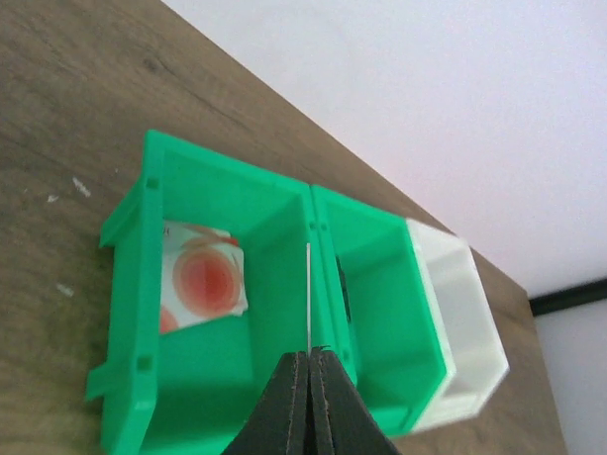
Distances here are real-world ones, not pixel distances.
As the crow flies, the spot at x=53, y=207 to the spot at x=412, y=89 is 36.5cm.
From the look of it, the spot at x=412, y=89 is 43.3cm from the camera.
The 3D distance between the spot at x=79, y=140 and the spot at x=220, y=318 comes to 15.7cm.
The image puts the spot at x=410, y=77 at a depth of 42.2cm.
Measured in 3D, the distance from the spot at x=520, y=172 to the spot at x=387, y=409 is 37.5cm.
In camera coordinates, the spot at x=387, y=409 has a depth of 29.2cm.
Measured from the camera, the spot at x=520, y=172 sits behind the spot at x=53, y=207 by 26.9cm.
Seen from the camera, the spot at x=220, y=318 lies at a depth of 28.0cm.
